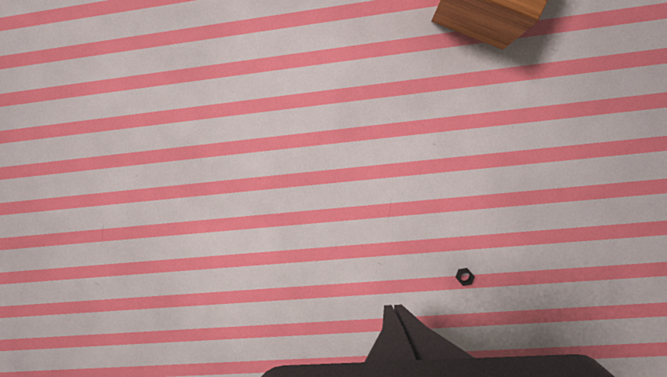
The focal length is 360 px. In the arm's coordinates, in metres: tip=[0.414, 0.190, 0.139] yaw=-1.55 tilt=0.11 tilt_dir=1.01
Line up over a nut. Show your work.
Nut: at (466, 281)
Going straight down, the gripper lands at: (386, 274)
Offset right in the image ≈ 0.051 m
Offset up in the image ≈ -0.005 m
Image right, in the arm's axes = (cos(yaw), sin(yaw)) = (cos(-1.55), sin(-1.55)) = (0.021, -1.000)
Image up, in the arm's axes = (-sin(yaw), cos(yaw)) = (1.000, 0.021)
Move = offset right × image right + offset up × image up = 0.051 × (0.021, -1.000) + (-0.005) × (1.000, 0.021) = (-0.004, -0.051) m
Target = tip + move = (0.414, 0.190) + (-0.004, -0.051) = (0.410, 0.139) m
Length of the move = √((-0.004)² + (-0.051)²) = 0.051 m
Lined up to begin with (within 0.02 m)? 0.051 ≥ 0.02, so no
